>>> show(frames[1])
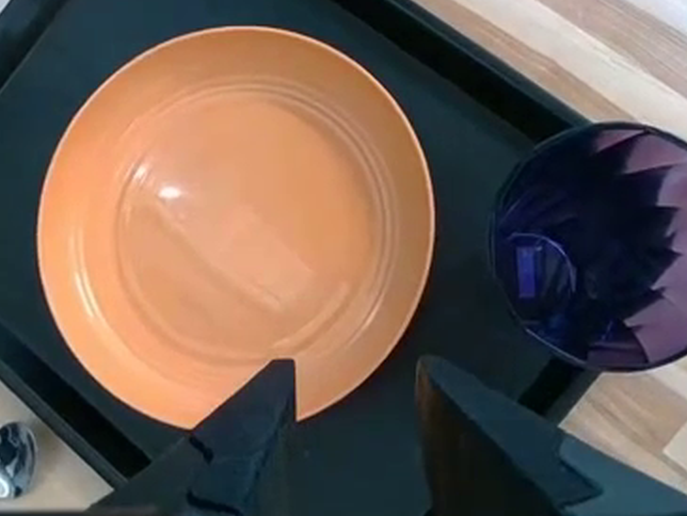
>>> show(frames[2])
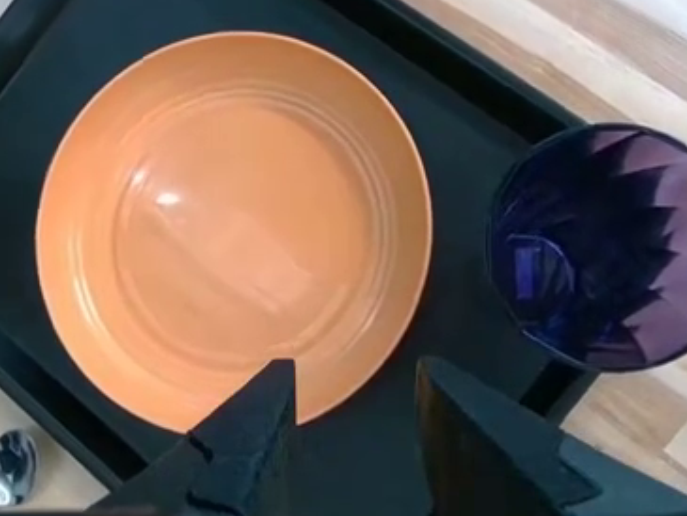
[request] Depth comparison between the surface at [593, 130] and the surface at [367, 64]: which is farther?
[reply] the surface at [367, 64]
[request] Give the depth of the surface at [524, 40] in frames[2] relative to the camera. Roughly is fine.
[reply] 40 centimetres
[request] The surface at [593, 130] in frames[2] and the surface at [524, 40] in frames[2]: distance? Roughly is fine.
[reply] 19 centimetres
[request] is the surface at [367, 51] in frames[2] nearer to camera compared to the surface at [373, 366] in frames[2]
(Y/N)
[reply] N
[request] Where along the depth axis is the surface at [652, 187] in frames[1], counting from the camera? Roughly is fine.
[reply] 26 centimetres
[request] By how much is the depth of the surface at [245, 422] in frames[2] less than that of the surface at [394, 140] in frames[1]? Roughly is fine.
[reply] 29 centimetres
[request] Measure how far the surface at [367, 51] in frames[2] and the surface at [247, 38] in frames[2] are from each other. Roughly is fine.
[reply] 8 centimetres
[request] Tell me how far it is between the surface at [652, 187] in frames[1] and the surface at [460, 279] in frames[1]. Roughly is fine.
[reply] 14 centimetres
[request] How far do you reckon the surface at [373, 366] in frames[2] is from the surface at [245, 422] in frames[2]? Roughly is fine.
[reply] 29 centimetres
